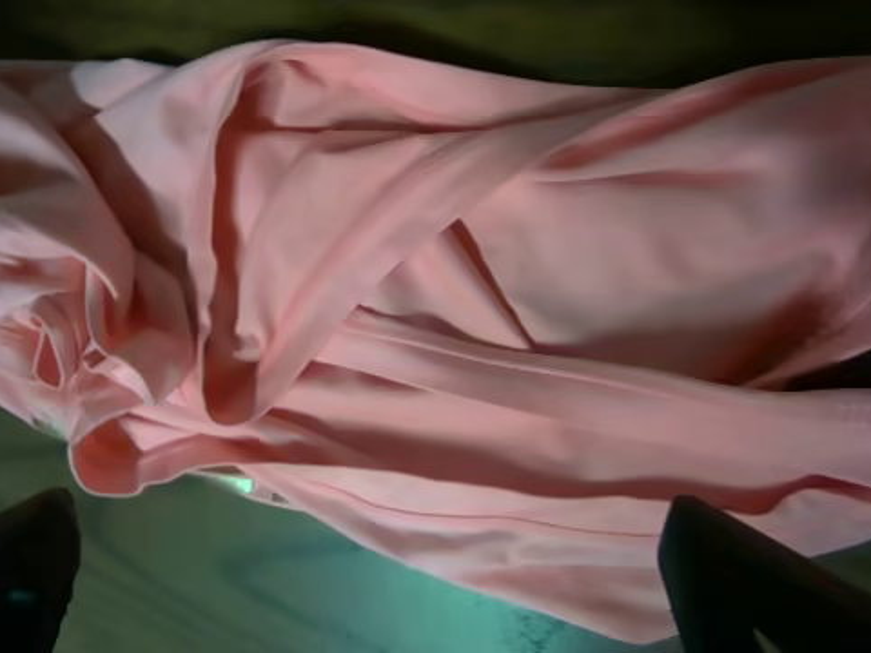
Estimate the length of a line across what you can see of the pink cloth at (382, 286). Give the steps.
Physical size ≈ 18.2 cm
Edge pixels: (377, 550), (388, 55)
Size in the image = √((388 − 377)² + (550 − 55)²) = 495 px
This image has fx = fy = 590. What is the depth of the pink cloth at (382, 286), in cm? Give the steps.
Depth = focal length × physical size / size in the image = 590 × 18.2 / 495 = 21.7 cm
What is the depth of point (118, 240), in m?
0.230
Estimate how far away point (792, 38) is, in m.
0.165
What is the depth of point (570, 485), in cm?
18.9
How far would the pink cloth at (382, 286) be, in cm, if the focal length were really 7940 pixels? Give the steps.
Depth = focal length × physical size / size in the image = 7940 × 18.2 / 495 = 291.9 cm
